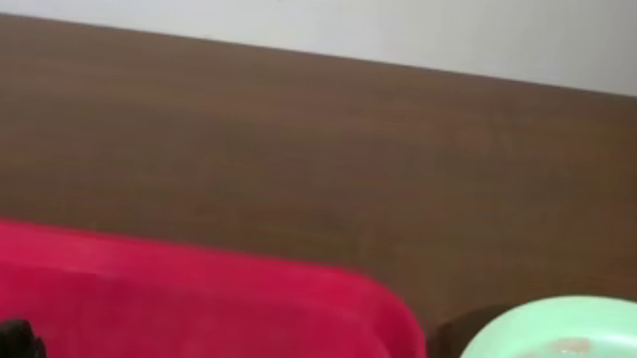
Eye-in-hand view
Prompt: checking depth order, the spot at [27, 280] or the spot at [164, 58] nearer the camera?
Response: the spot at [27, 280]

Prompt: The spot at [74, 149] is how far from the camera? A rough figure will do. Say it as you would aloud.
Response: four hundred thirty-five millimetres

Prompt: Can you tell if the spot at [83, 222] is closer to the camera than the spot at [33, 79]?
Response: yes

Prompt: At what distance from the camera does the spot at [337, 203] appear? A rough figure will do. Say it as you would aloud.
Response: four hundred fourteen millimetres

